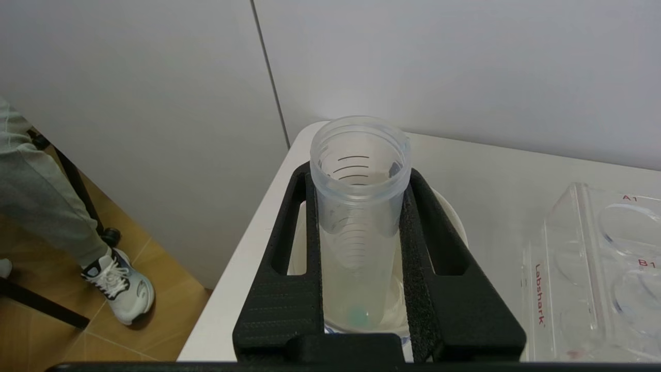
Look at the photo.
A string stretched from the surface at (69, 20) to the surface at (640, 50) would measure 49.4 centimetres.
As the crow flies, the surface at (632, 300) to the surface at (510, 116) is 16.9 centimetres.
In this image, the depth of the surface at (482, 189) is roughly 28.7 centimetres.
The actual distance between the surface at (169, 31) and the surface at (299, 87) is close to 13.5 centimetres.
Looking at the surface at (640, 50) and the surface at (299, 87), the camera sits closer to the surface at (640, 50).
